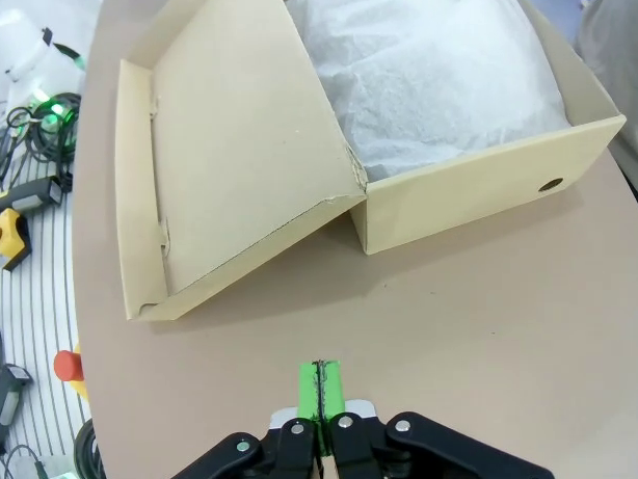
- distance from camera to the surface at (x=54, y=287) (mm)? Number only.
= 501
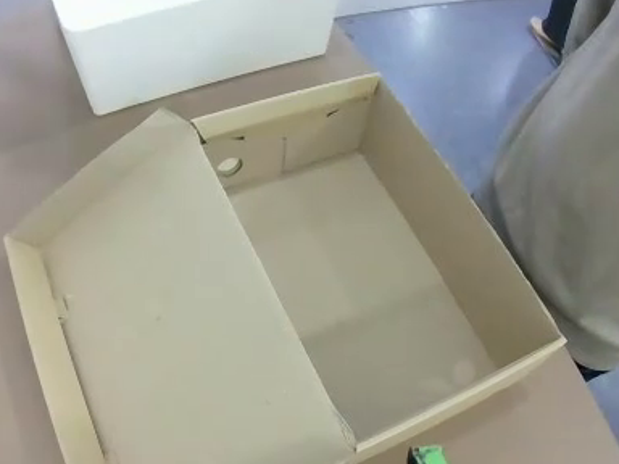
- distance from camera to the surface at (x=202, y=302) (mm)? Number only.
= 473
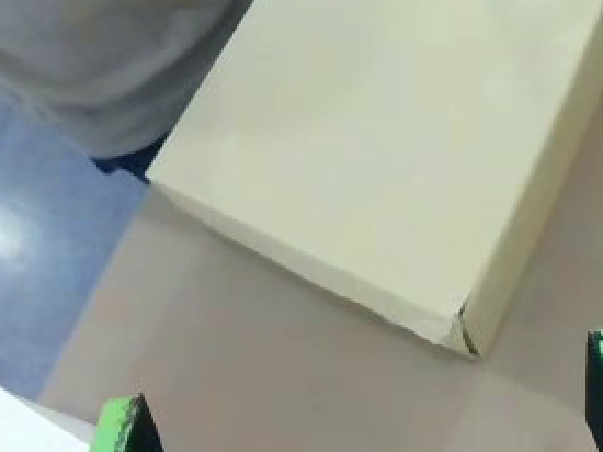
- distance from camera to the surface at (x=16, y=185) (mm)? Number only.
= 1948
